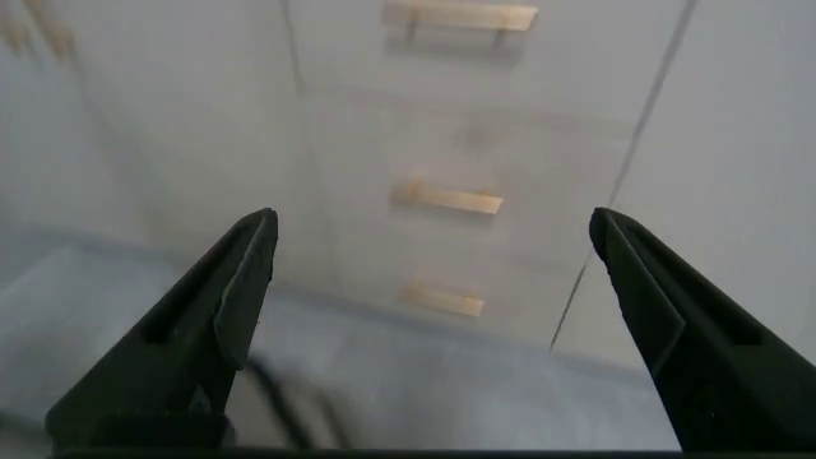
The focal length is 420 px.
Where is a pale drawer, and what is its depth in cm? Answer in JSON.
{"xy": [574, 68], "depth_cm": 38.8}
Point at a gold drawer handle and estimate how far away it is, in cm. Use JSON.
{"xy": [437, 196], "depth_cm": 54.3}
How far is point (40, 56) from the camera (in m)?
0.581
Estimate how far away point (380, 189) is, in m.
0.566
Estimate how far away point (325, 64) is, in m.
0.456
